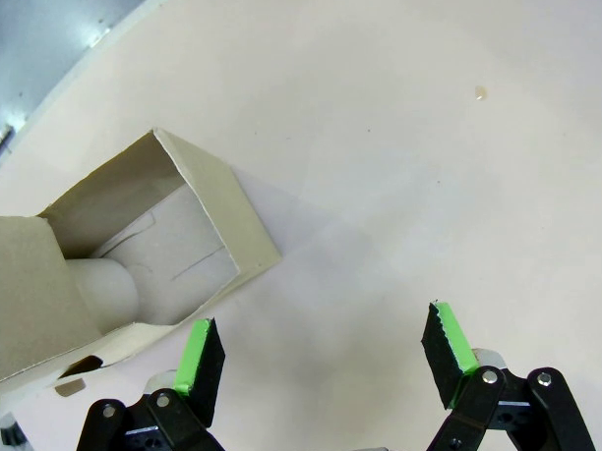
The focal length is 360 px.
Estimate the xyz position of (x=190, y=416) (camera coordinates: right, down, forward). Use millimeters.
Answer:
(-29, 50, 81)

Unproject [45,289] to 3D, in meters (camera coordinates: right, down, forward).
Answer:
(-0.125, 0.031, 0.141)

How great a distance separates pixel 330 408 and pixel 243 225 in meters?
0.143

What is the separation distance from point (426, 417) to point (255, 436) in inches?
5.03

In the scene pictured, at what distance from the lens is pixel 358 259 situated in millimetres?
235

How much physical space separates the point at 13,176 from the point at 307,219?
0.323 meters

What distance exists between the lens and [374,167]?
237 millimetres

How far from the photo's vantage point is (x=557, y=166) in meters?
0.215

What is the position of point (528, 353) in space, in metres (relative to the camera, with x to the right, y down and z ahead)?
(0.165, 0.092, 0.210)

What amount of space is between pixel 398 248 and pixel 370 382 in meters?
0.095

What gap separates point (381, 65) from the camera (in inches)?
9.49

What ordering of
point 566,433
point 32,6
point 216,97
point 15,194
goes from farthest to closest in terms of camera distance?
point 32,6 → point 15,194 → point 216,97 → point 566,433

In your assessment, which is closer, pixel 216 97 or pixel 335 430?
pixel 335 430

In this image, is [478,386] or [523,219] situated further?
[523,219]

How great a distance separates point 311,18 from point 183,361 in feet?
0.853

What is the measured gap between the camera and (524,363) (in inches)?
8.27

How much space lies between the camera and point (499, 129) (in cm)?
22.5

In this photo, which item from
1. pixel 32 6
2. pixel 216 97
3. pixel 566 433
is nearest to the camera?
pixel 566 433

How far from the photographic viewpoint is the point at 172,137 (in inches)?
6.69

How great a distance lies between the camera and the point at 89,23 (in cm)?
141.6

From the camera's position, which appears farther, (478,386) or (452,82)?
(452,82)

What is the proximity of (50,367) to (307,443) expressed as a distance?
188mm

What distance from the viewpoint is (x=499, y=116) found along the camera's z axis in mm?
225
